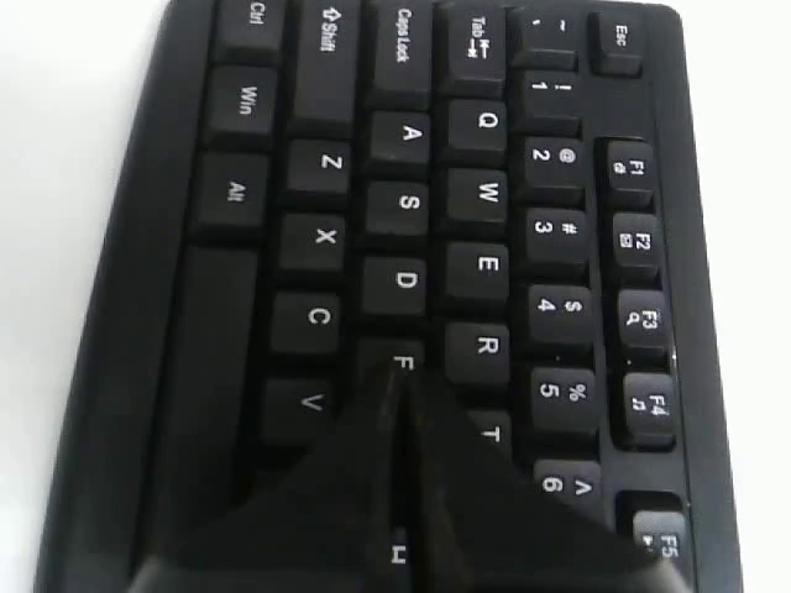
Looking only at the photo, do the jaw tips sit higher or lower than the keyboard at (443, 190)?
lower
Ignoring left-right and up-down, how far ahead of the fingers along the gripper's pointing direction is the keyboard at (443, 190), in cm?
4.2
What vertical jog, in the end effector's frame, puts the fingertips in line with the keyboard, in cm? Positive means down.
-4.1
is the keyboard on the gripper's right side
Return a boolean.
true
